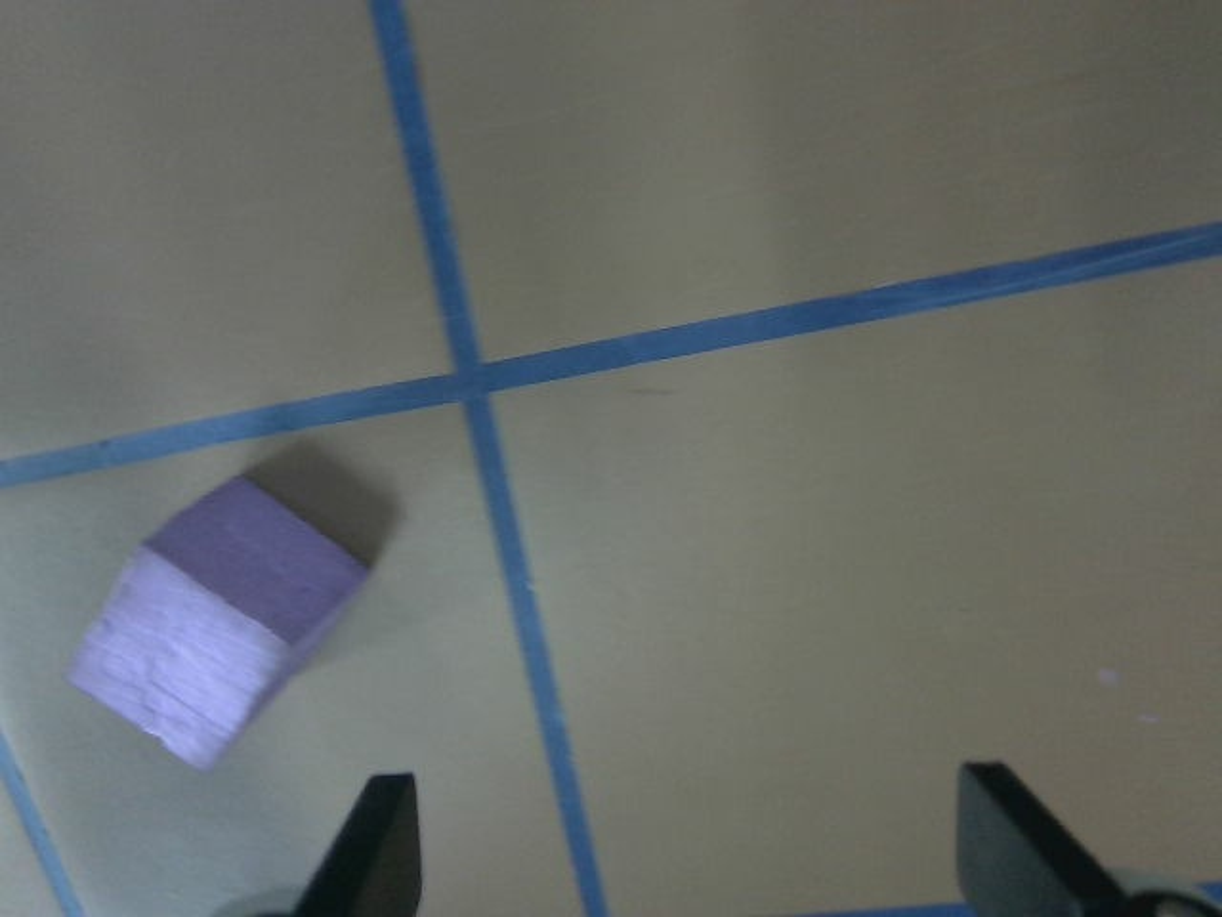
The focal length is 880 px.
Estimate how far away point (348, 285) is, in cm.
29.1
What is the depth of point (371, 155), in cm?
27.7
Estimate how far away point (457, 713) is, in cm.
33.7
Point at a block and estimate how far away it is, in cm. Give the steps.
Location: (226, 600)
Edge pixels: (130, 559), (288, 675)
Apparent size = sqrt((288 - 130)^2 + (675 - 559)^2) = 196 px
True size: about 6.1 cm
Distance = focal length * true size / apparent size = 880 * 6.1 / 196 = 27.4 cm
